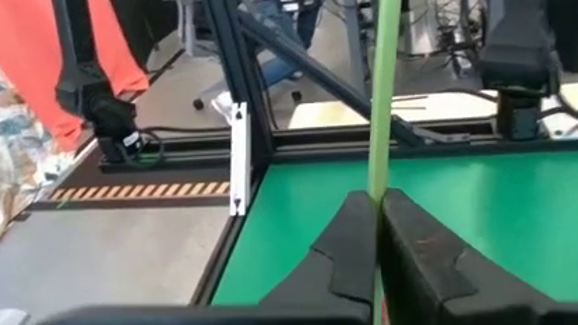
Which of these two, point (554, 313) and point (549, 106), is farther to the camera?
point (549, 106)

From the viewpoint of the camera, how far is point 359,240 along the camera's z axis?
76 millimetres

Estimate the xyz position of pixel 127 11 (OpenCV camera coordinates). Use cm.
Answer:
(-118.1, -111.7, 336.1)

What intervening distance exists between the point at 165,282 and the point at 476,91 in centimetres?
52.2

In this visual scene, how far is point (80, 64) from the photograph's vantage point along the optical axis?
2.134 feet

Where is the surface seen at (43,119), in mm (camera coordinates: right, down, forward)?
(-1299, -235, 2491)

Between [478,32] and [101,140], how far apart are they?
91.95 inches

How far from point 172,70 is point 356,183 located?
3.084m

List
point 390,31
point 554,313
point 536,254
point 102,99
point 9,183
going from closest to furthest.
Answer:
point 554,313
point 390,31
point 536,254
point 102,99
point 9,183

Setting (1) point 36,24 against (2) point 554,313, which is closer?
(2) point 554,313

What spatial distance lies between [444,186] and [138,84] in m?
3.045

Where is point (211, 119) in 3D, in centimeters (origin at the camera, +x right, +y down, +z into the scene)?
(-44.2, -25.6, 265.3)

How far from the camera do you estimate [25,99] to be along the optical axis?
2.370 meters

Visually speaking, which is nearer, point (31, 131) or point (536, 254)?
point (536, 254)

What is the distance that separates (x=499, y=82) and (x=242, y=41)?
324 mm

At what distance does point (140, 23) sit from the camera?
3524 mm

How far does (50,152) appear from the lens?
8.241ft

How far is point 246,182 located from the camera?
602mm

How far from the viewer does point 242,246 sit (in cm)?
54.4

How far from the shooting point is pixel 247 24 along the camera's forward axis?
550 millimetres

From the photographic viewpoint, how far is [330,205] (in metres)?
0.565

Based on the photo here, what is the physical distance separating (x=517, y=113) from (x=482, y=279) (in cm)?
55.9

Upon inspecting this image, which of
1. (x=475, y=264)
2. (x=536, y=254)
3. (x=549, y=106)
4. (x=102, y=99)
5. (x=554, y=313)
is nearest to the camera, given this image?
(x=554, y=313)
